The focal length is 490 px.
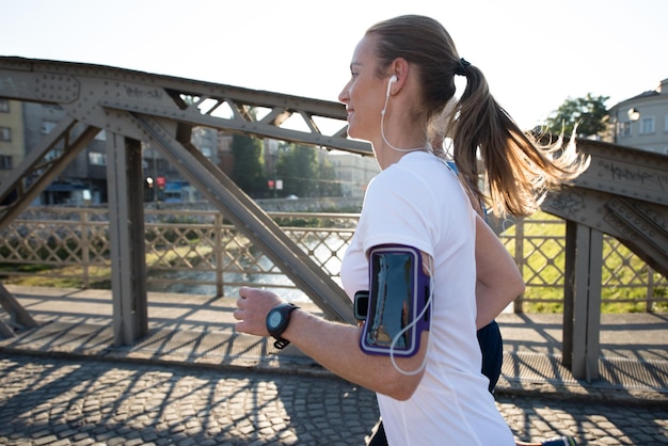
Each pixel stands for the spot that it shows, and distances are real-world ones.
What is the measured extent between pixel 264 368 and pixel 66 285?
925cm

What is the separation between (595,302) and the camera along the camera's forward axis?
17.6 feet

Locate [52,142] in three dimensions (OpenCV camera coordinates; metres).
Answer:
(-3.69, -1.06, 6.43)

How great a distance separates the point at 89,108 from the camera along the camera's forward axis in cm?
621

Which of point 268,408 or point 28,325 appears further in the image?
point 28,325

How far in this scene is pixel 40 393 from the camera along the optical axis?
5.34m

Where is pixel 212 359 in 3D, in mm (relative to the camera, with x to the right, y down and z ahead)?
(-1519, 1706, 6148)

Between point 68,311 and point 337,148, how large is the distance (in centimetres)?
598

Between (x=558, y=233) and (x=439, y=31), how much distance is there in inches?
842

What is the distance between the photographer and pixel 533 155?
5.80ft

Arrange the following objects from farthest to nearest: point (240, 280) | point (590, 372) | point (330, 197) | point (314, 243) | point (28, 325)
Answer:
1. point (330, 197)
2. point (240, 280)
3. point (314, 243)
4. point (28, 325)
5. point (590, 372)

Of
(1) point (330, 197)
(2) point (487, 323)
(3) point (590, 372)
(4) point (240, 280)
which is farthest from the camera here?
(1) point (330, 197)

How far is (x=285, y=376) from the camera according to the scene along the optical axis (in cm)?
583

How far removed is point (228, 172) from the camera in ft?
222

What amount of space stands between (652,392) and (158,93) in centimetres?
646

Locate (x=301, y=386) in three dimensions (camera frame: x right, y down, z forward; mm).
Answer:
(-368, 1851, 5539)

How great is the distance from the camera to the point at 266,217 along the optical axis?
6.55m

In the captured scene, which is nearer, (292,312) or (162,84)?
(292,312)

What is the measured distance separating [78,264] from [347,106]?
10.1 m

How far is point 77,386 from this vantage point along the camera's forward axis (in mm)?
5504

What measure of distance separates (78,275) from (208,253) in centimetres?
275

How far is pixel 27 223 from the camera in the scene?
1023 cm

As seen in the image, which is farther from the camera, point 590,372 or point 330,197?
point 330,197
